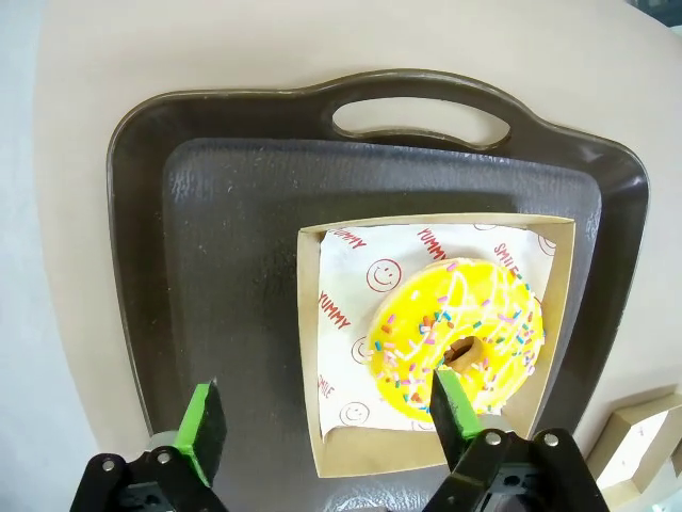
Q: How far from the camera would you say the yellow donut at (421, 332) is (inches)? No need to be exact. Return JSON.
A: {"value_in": 7}
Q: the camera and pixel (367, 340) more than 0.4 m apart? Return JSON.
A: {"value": false}
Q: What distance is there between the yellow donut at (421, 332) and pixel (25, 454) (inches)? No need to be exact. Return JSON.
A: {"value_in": 14}
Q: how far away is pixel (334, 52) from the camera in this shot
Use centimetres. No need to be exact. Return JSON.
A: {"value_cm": 17}
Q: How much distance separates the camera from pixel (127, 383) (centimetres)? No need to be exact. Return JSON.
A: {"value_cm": 22}
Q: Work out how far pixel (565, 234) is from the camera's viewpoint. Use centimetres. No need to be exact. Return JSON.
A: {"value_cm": 17}
